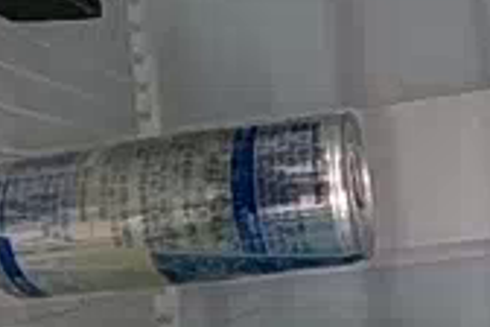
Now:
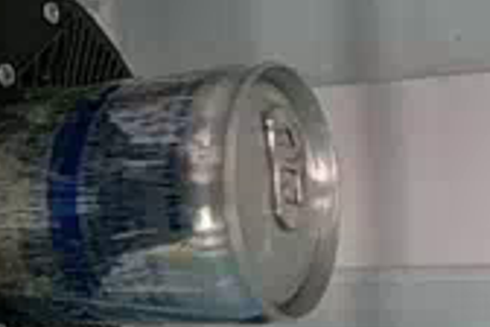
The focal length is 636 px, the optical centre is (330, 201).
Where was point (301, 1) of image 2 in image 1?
[303, 47]
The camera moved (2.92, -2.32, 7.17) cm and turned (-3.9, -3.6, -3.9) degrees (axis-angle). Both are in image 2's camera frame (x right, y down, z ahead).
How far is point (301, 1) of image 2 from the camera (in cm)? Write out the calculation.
Same point in image 1: (303, 47)
Lens distortion: small
Without the rotation = (303, 47) rotated by (3.9, 3.6, 3.9) degrees = (355, 0)
Shift in x = 355 − 301 = 54 px
Pixels from centre = 355 − 330 = 25 px
Depth = (focal length × move right − pixels from centre × move ahead) ÷ shift = (636 × 2.92 − 25 × 7.17) ÷ 54 = (1857.12 − 179.25) ÷ 54 = 1677.87 ÷ 54 = 31.1 cm
